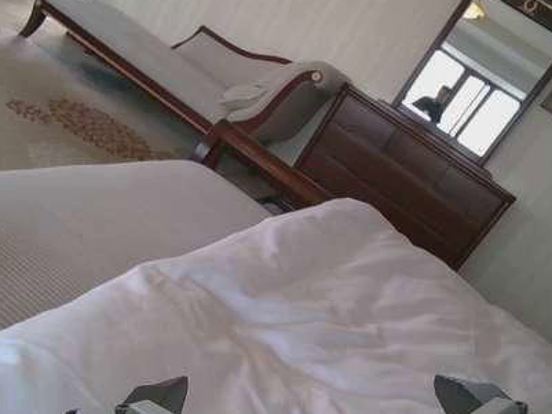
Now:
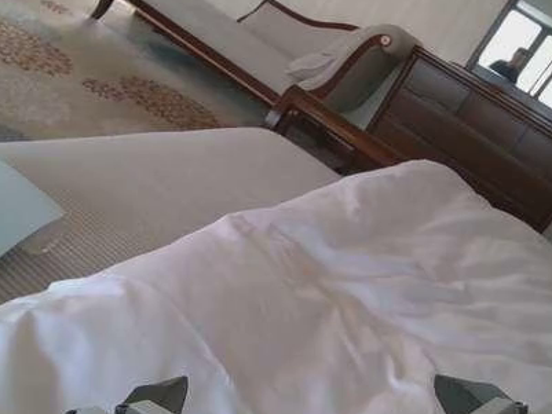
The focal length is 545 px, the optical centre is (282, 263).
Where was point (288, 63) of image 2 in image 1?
[222, 93]
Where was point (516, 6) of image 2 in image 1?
[441, 47]
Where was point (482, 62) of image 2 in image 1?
[407, 101]
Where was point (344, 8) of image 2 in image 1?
[278, 41]
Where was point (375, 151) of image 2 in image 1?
[302, 187]
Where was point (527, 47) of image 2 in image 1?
[451, 86]
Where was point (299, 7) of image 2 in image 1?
[234, 38]
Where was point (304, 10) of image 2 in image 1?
[239, 41]
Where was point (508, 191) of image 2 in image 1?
[431, 225]
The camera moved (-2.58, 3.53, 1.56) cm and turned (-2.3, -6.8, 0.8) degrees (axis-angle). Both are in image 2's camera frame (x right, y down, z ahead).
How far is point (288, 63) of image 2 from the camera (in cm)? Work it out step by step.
Same point in image 1: (222, 93)
Lens distortion: small
Without the rotation = (222, 93) rotated by (2.3, 6.8, -0.8) degrees = (284, 70)
Shift in y = 70 - 63 = 7 px, too small to triangulate
Estimated depth ≈ 317.3 cm
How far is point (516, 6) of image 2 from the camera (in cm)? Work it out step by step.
Same point in image 1: (441, 47)
Lens distortion: small
Without the rotation = (441, 47) rotated by (2.3, 6.8, -0.8) degrees = (514, 8)
Shift in x = 514 - 516 = -2 px, too small to triangulate
Estimated depth ≈ 306.6 cm
